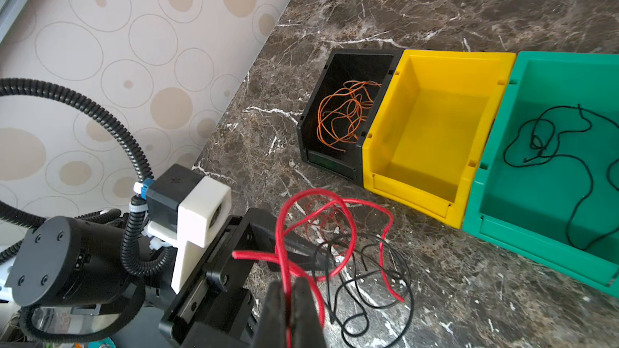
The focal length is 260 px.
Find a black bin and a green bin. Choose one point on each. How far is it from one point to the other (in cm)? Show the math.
Black bin: pixel (350, 64), depth ≈ 43.5 cm
Green bin: pixel (523, 201), depth ≈ 28.3 cm
Offset in the image plane ≈ 23.9 cm
Depth offset = 43.5 - 28.3 = 15.2 cm
Straight-line distance = √(offset in the image plane² + depth offset²) = √(23.9² + 15.2²) = 28.3 cm
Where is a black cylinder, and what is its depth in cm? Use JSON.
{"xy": [66, 270], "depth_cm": 16.9}
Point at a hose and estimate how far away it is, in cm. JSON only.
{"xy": [139, 268], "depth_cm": 19.6}
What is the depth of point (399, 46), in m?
0.45
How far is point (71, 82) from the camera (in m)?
0.53
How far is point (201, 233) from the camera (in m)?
0.16
